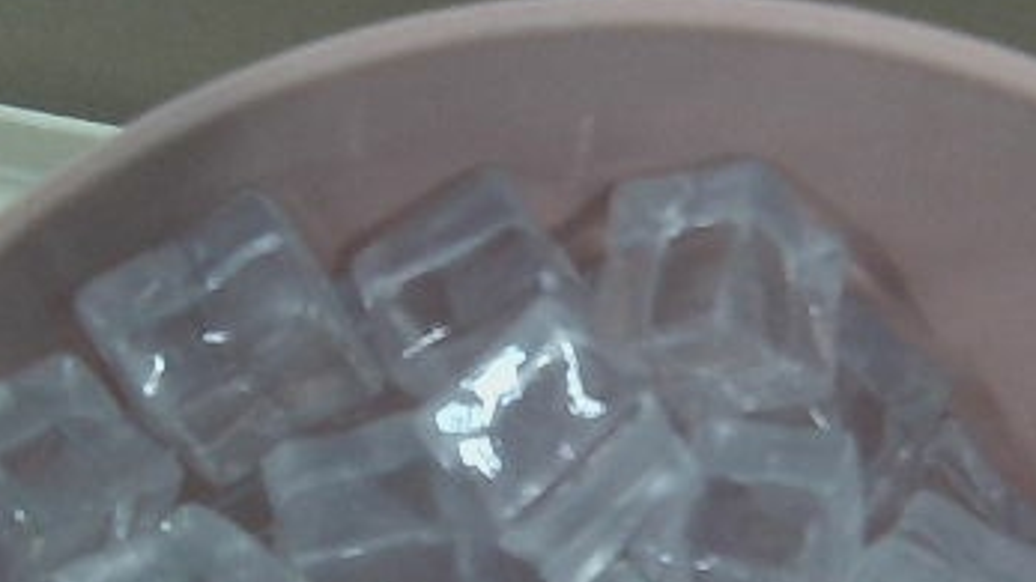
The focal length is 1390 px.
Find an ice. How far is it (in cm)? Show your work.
Pixel: (225, 338)
Edge pixels: (129, 400), (329, 280)
Size in the image = sqrt((329 - 129)^2 + (400 - 280)^2) = 233 px
Actual size ≈ 2.6 cm
Distance = focal length * actual size / size in the image = 1390 * 2.6 / 233 = 15.5 cm
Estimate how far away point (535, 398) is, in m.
0.159
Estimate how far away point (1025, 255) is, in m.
0.146
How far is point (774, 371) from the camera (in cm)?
16.3
